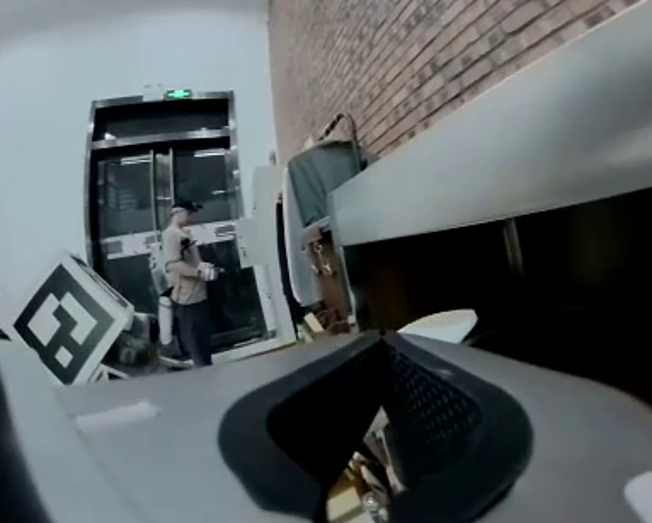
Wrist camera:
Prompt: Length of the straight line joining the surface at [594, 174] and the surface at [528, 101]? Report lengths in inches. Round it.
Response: That's roughly 2 inches.

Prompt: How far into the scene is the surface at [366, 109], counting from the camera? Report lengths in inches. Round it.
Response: It's about 44 inches away.

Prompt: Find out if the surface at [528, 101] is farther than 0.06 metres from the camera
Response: yep

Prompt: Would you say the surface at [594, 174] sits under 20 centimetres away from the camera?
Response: yep

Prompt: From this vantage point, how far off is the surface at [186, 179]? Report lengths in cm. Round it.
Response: It's 317 centimetres away.

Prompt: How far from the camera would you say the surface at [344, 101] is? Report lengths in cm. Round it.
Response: Its depth is about 131 centimetres.

